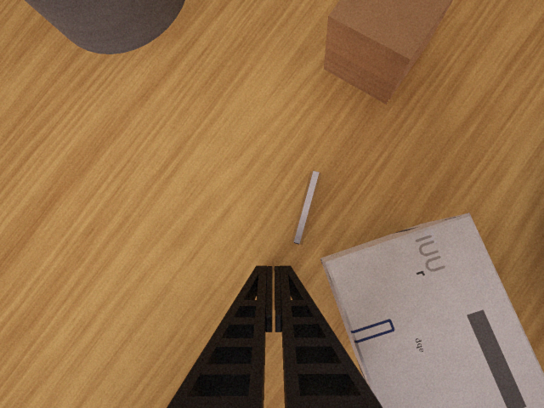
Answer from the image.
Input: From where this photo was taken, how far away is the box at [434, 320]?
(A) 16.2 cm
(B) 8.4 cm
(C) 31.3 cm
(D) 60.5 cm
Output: (B)
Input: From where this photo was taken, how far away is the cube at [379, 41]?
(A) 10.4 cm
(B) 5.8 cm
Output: (A)
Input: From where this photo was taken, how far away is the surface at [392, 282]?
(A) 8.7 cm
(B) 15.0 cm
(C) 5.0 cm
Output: (A)
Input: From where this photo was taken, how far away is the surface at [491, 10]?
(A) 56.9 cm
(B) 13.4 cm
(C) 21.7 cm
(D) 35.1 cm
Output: (B)
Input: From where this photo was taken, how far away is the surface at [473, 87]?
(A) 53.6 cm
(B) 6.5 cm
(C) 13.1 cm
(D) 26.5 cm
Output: (C)
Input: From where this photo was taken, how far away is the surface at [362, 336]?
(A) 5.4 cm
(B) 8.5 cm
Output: (B)
